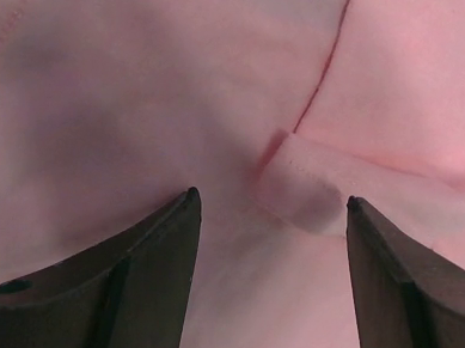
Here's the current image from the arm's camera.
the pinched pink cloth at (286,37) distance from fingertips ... 2 inches.
